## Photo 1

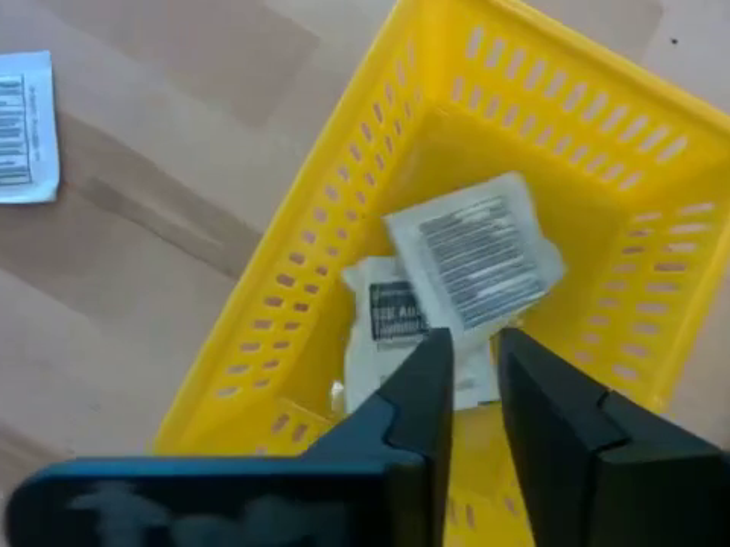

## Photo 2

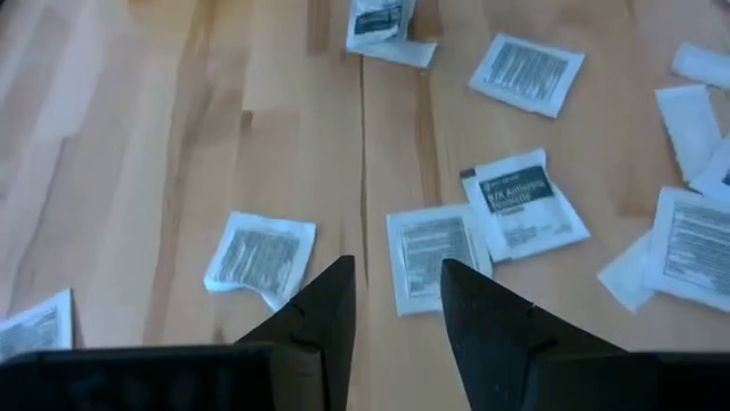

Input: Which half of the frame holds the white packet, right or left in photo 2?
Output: Right
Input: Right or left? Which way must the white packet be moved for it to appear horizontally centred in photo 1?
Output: Left
